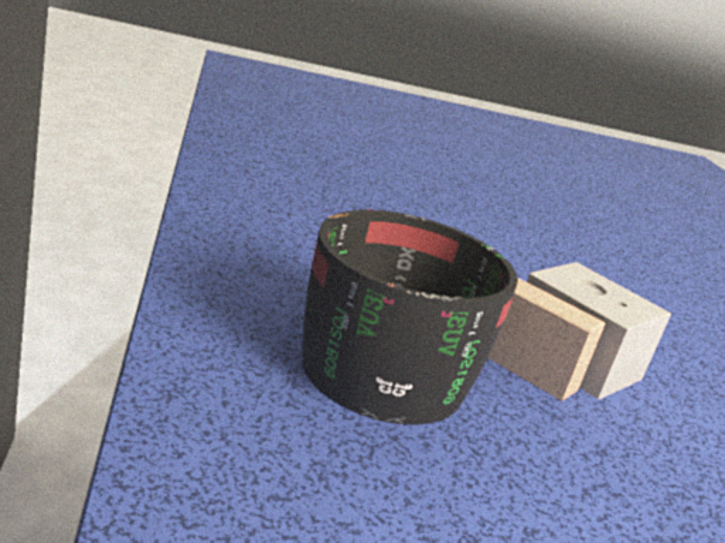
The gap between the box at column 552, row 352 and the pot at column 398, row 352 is 1.0 inches.
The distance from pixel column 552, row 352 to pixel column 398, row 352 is 5.2 inches.
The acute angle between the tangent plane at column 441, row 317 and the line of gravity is 1°.
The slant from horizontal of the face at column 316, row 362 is 80°.
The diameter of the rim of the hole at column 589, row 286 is 0.9 inches.
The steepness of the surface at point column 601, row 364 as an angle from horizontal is 90°.
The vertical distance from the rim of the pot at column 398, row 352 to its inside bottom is 3.1 inches.
